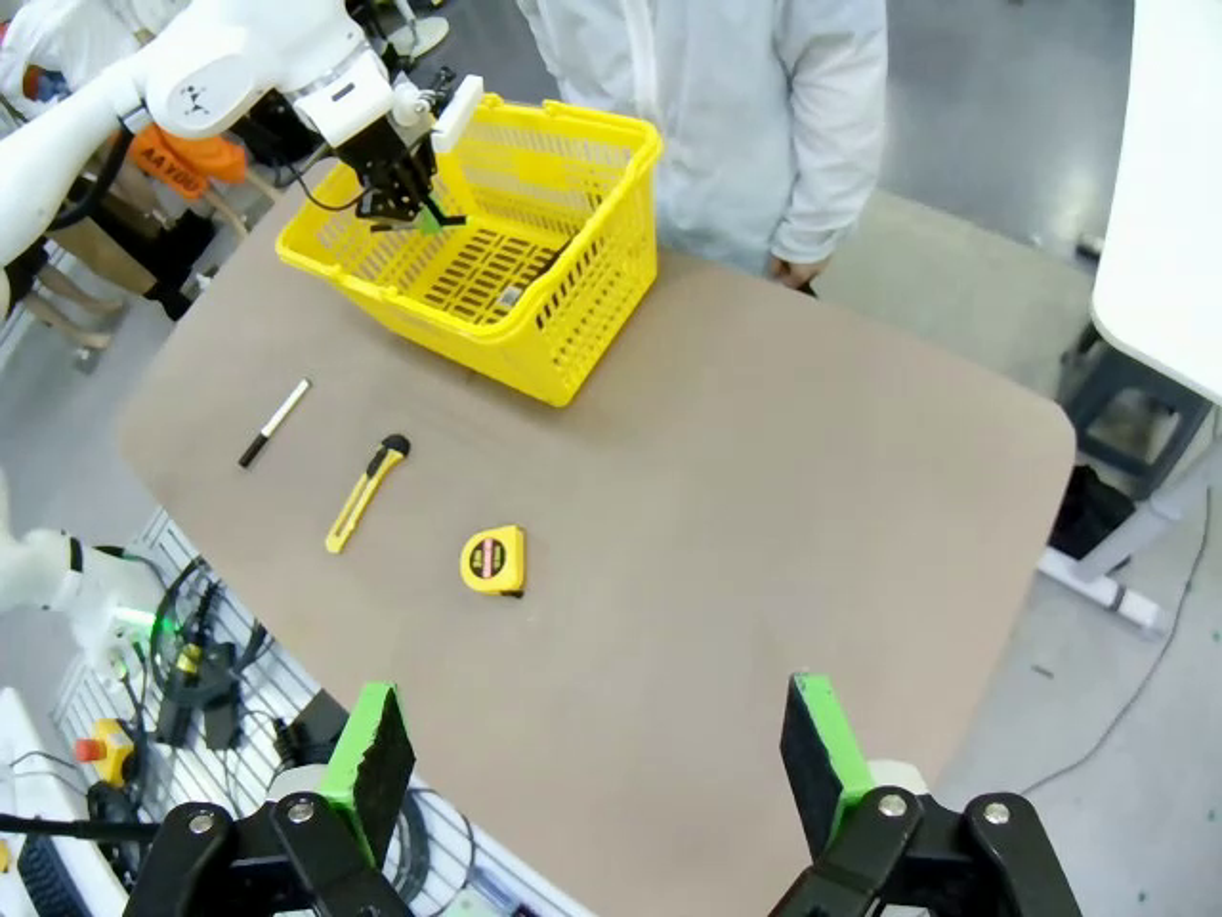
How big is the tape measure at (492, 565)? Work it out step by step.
Physical size: about 5.8 cm
Edges: (492, 530), (492, 593)
Size in the image = 593 - 530 = 63 px
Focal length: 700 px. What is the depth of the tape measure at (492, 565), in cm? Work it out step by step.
Distance from the camera = focal length * physical size / size in the image = 700 * 5.8 / 63 = 64.4 cm
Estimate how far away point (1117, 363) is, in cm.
109.2
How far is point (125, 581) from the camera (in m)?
0.87
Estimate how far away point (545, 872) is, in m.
0.52
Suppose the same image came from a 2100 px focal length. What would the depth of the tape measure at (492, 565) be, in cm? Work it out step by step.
Distance from the camera = focal length * physical size / size in the image = 2100 * 5.8 / 63 = 193.3 cm
